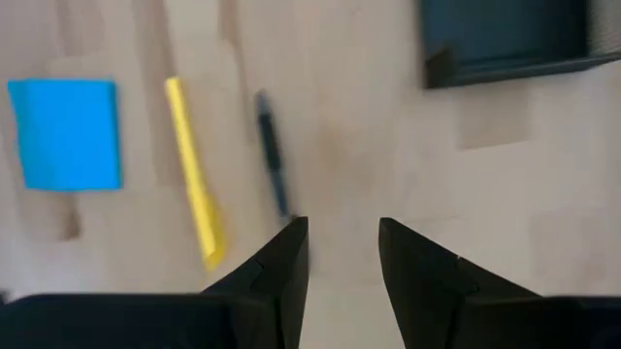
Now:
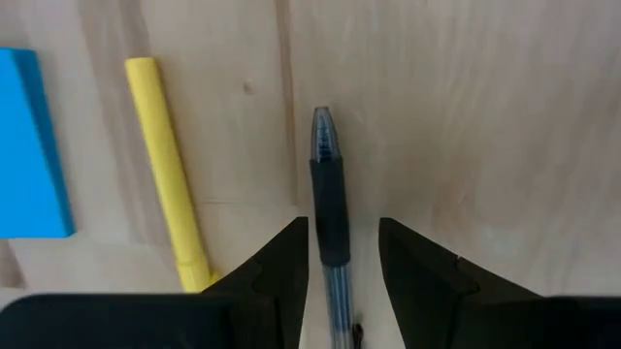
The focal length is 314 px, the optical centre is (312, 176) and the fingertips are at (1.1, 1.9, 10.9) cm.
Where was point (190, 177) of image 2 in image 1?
[195, 137]
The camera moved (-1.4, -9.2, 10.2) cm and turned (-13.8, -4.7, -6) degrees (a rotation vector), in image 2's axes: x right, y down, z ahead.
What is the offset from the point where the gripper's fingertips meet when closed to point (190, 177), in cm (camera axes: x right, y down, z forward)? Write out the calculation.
In image 1: (195, 137)
Lens distortion: small
With the camera's turn undone = (195, 137) rotated by (13.8, 4.7, 6) degrees = (226, 47)
Disparity in y = 47 - 177 = -130 px
Pixels from centre = 47 - 176 = -129 px
Depth = (focal length × move down - pixels from centre × move ahead) / disparity = (314 × (-9.2) - (-129) × 10.2) / (-130) = (-2888.8 - (-1315.8)) / (-130) = -1573 / (-130) = 12.1 cm
Right of the camera = (x - centre x) × depth / focal length = (190 - 312) × 12.1 / 314 = -4.7 cm
Down from the camera = (y - centre y) × depth / focal length = (177 - 176) × 12.1 / 314 = 0.0 cm
From the fingertips = (right, down, depth) - fingertips = (-4.7, 0.0, 12.1) - (1.1, 1.9, 10.9) = (-5.8, -1.9, 1.2) cm
Between the fingers? no
